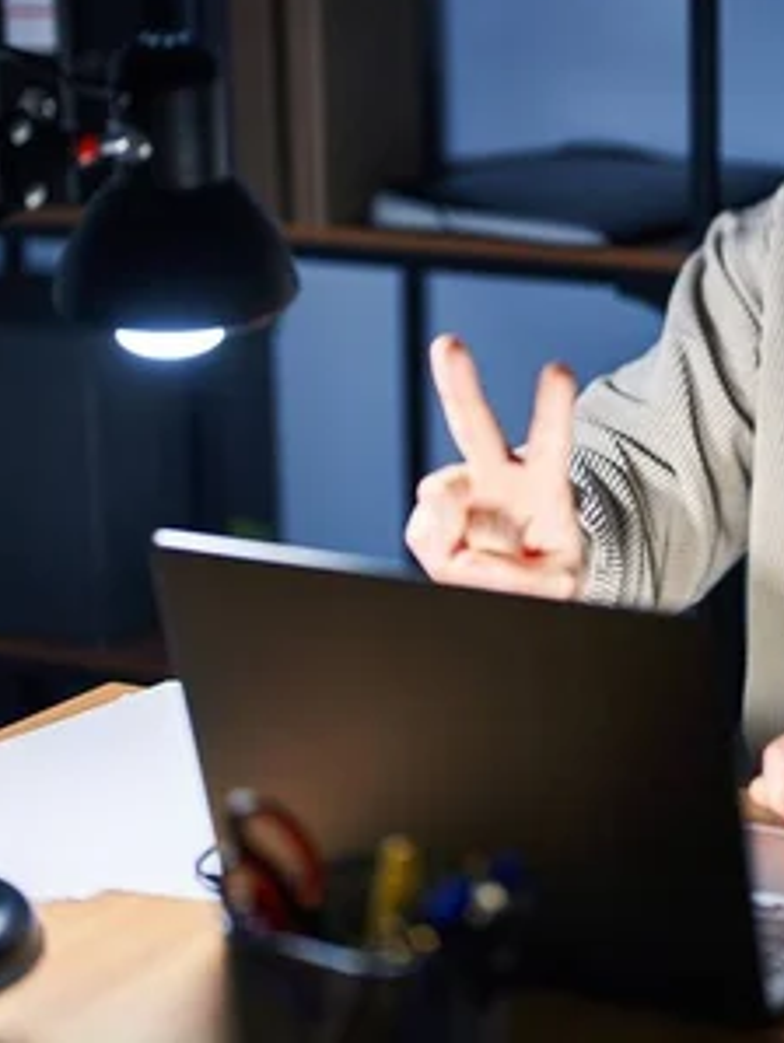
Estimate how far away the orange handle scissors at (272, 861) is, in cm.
114.2
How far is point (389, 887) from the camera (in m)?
1.109
